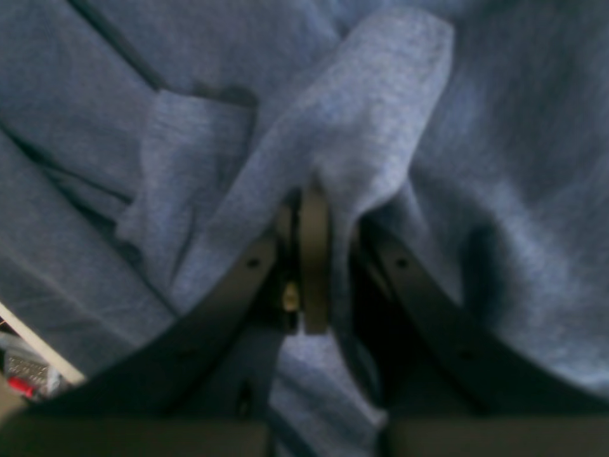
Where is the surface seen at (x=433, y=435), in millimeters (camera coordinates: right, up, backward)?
(14, -23, -37)

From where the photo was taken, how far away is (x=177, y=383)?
0.174 feet

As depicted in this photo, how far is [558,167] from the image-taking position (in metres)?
0.11

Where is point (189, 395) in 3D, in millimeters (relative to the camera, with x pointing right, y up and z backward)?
(-17, -25, -52)

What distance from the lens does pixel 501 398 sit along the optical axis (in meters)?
0.05

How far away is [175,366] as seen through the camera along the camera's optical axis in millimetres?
56

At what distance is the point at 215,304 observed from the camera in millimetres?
71

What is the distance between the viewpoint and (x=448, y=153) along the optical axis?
0.11 m

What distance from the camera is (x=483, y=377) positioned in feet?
0.17

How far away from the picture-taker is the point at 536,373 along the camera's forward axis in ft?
0.17

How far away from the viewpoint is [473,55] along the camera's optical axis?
114 mm

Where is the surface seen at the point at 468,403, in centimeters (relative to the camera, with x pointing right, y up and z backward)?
(2.4, -2.6, -4.9)
